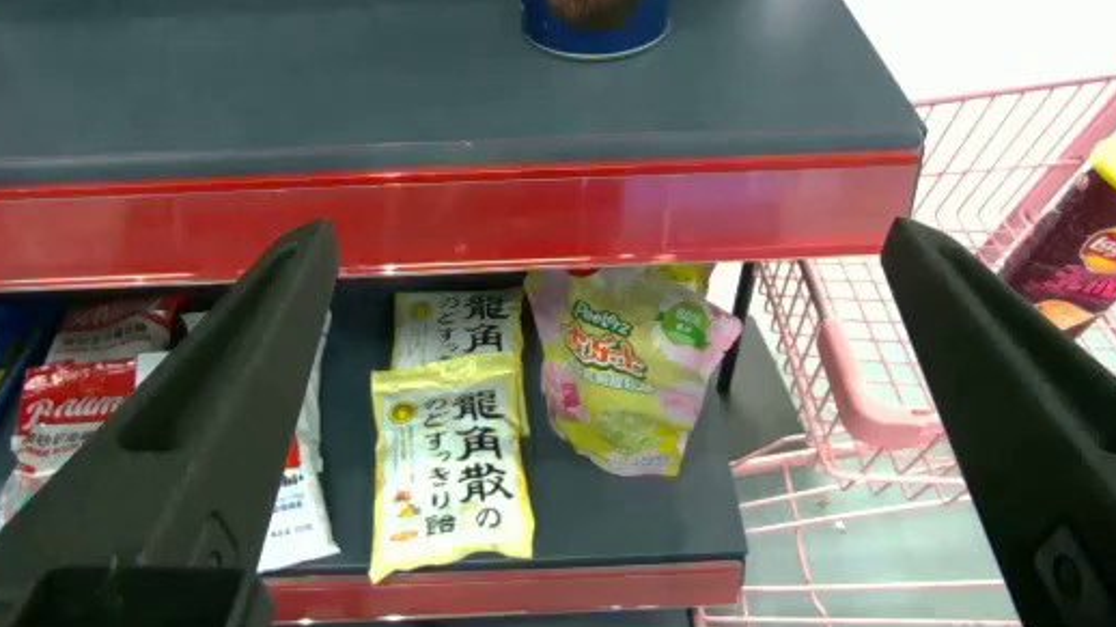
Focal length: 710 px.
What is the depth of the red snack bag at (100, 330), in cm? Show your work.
Actual size ≈ 11.0 cm
Edge pixels: (56, 335), (172, 324)
Size in the image = √((172 - 56)² + (335 - 324)²) = 117 px
Distance from the camera = focal length · actual size / size in the image = 710 · 11.0 / 117 = 66.8 cm
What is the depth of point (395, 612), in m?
0.543
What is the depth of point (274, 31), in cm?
31.4
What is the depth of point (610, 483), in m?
0.574
